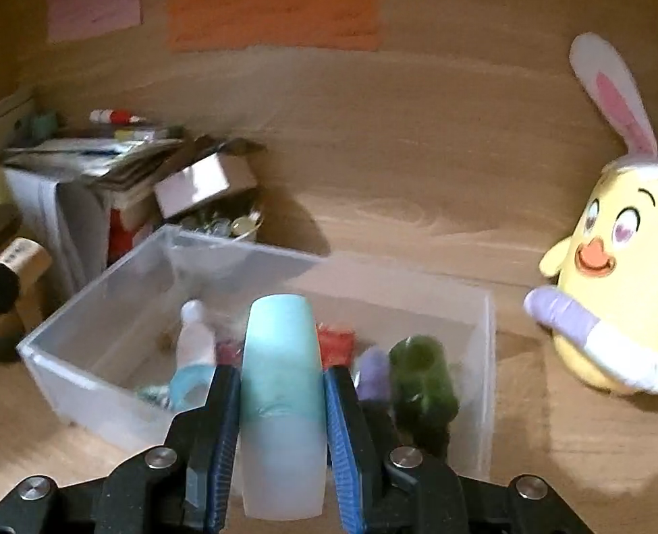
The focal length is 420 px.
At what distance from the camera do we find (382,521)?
2.57 inches

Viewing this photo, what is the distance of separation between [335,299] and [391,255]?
136 millimetres

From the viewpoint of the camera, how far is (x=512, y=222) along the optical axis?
0.376 metres

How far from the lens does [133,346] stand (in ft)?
0.962

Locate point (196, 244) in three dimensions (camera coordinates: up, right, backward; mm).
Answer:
(18, -105, -321)

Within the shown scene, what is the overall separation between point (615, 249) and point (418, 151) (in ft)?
0.639

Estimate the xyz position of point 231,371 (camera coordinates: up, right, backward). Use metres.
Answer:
(-0.030, -0.027, -0.113)

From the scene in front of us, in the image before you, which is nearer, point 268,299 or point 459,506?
point 459,506

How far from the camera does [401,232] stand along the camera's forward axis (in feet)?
1.350

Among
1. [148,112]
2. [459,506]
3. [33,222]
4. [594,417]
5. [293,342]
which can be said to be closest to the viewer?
[459,506]

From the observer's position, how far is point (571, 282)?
28.1cm

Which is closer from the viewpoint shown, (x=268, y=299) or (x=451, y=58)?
(x=268, y=299)

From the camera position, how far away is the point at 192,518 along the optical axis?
6.3 centimetres

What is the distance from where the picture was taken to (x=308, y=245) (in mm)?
440

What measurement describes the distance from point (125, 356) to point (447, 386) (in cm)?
23.1

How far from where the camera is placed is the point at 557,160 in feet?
1.095

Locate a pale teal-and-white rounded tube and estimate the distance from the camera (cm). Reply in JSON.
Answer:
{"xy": [283, 396], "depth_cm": 11.0}

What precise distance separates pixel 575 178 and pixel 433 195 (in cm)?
14.2
